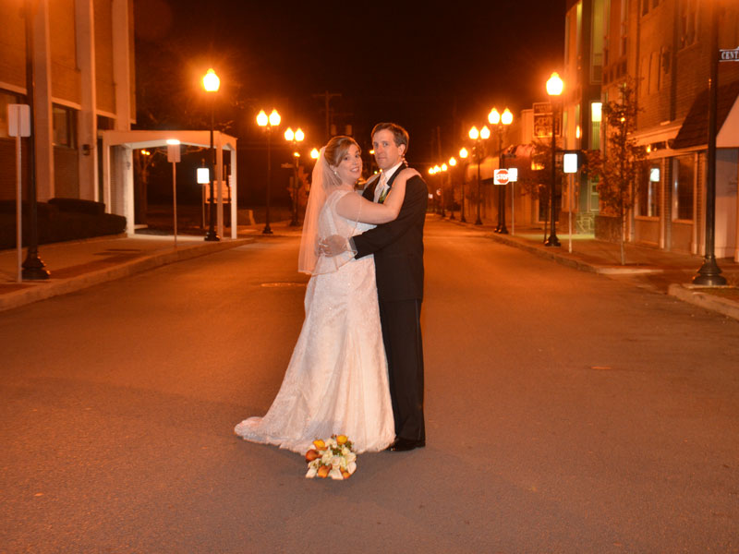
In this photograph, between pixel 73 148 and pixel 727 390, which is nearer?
pixel 727 390

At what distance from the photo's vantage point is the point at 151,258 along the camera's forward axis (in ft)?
75.3

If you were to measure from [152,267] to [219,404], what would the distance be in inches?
619

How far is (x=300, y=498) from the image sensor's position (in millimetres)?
5258

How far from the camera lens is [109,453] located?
6133 millimetres

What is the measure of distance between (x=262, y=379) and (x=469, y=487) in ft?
11.7

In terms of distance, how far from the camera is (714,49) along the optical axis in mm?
16062

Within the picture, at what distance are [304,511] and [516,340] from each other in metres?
6.51

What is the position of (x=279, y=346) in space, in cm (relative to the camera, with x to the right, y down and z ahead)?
(-101, 78, 1051)

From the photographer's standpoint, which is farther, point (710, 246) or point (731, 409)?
point (710, 246)

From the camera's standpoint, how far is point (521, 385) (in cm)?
845

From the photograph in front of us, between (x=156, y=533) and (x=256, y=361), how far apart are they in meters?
4.91

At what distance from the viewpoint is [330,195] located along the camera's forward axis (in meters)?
6.05

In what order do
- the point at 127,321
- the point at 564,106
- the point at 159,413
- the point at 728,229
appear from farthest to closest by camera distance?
the point at 564,106
the point at 728,229
the point at 127,321
the point at 159,413

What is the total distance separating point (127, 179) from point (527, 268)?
65.8 feet

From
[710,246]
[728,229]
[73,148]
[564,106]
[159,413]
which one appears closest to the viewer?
[159,413]

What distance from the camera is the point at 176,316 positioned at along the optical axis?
1328 centimetres

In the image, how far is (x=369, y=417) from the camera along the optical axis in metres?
6.04

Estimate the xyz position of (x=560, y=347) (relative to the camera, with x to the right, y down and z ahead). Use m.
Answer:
(2.17, 0.80, 10.67)

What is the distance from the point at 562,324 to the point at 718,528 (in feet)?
25.8

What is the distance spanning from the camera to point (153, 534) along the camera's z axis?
15.3 feet

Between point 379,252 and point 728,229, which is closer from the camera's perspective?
point 379,252

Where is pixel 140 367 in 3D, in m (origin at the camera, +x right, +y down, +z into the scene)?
(-2.25, 0.90, 9.27)
